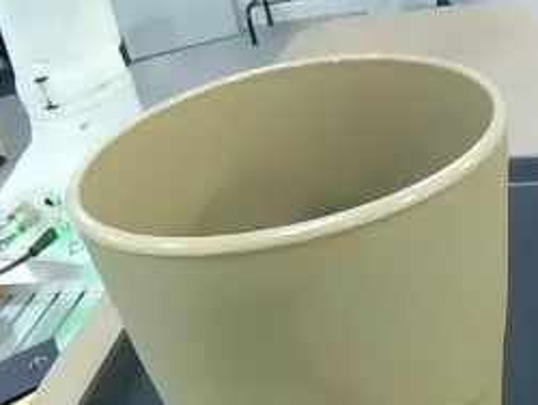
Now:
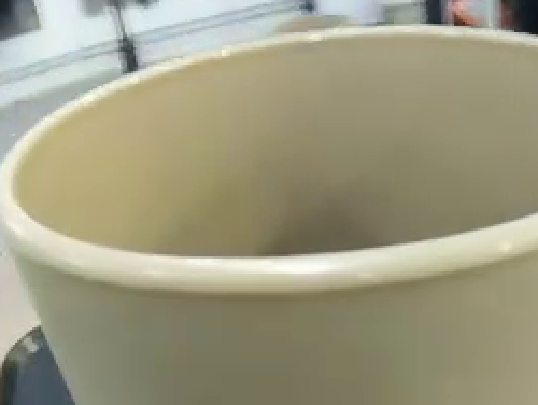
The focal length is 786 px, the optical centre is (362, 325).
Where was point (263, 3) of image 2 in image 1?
out of view
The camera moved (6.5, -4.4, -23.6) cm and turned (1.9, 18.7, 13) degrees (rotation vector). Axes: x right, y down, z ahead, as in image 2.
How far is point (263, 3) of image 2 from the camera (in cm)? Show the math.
Match in image 1: out of view, so can't triangulate
Depth by eye: about 406.8 cm
